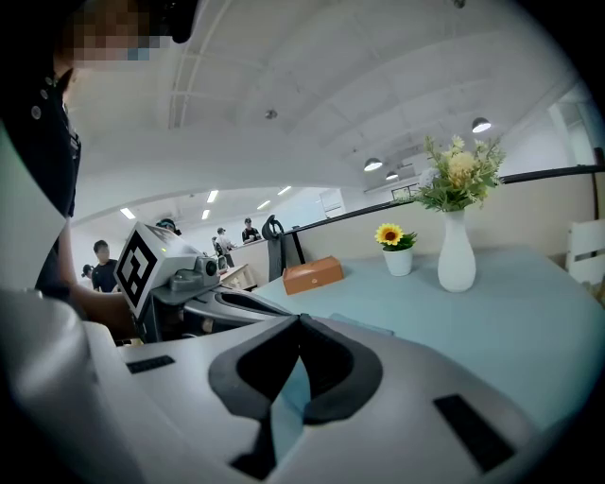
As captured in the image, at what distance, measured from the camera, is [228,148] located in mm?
2214

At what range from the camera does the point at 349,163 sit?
4.384 m

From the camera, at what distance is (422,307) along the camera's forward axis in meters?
0.259

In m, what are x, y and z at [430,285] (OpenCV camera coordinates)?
(0.370, 0.112, 0.318)

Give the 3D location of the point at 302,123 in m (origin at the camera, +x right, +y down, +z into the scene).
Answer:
(0.048, -2.904, 2.779)

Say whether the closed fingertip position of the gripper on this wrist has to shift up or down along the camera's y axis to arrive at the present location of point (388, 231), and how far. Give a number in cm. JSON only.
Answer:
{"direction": "up", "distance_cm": 10.3}

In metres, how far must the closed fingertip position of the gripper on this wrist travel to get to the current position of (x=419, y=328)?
0.286

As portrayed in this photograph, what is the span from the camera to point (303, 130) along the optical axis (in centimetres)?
299.0

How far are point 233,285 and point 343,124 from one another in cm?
431.1

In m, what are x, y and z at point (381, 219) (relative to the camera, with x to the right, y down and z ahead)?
(0.387, -0.125, 0.629)

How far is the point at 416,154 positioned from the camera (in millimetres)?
3957

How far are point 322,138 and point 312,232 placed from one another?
3730mm

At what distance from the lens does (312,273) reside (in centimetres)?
55.5

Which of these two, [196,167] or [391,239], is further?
[196,167]

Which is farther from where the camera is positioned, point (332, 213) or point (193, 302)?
point (332, 213)

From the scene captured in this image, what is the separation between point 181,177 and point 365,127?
14.666 feet

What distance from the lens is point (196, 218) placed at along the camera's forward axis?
14.749 ft

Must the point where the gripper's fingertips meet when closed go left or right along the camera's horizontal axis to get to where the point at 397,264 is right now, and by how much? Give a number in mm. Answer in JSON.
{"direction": "right", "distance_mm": 333}

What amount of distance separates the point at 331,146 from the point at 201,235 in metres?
5.258

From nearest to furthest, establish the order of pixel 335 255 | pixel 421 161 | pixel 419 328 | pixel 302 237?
pixel 419 328
pixel 335 255
pixel 302 237
pixel 421 161

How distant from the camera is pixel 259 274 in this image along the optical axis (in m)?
1.752

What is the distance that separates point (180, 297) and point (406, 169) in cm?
677.8

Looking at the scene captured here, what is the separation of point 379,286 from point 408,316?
0.548 feet

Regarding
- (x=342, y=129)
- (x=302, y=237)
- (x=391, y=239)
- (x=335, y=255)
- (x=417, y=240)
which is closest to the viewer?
(x=391, y=239)

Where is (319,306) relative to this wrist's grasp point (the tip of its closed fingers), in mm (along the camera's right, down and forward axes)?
(66, 137, 315)

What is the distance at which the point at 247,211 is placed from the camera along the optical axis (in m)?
5.361

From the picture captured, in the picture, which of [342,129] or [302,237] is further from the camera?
[342,129]
